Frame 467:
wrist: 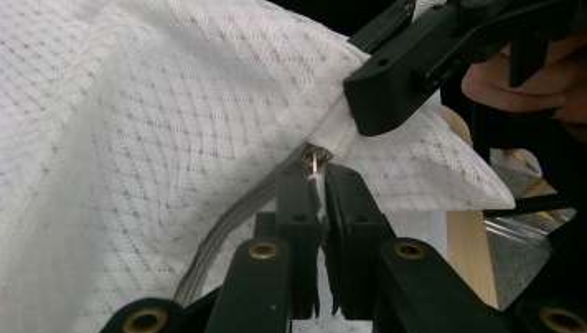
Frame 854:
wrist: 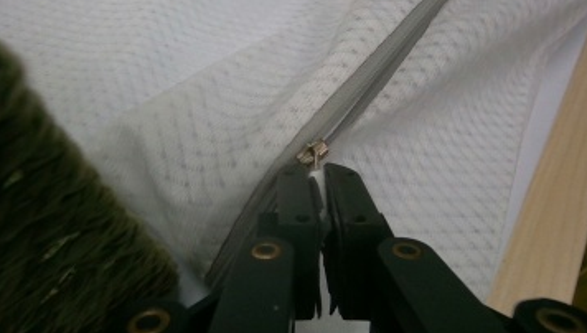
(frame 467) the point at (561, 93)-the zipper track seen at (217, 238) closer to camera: The zipper track seen at (217, 238).
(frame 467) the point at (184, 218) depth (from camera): 10.9 centimeters.
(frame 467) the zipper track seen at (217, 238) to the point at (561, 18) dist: 12.7 centimeters.
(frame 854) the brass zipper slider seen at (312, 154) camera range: 12.3 centimeters.
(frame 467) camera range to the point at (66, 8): 17.4 centimeters.
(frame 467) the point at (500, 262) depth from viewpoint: 114.3 centimeters.
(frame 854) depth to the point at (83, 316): 7.6 centimeters.
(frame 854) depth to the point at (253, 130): 12.9 centimeters.
